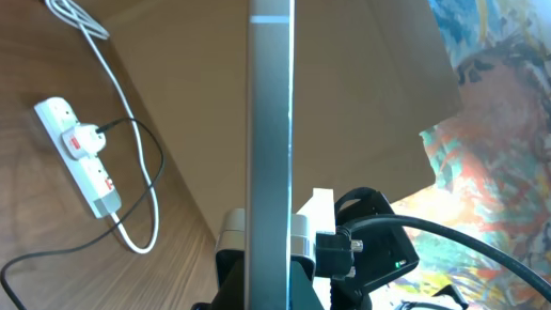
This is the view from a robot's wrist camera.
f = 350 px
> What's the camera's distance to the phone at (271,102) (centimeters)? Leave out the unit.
6.4
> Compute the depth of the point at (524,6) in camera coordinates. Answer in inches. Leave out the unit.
94.1
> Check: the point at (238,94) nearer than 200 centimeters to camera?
Yes
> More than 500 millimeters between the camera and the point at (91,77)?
Yes
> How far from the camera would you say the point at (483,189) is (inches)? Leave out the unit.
105.6
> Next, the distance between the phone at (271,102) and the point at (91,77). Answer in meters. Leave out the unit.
0.780
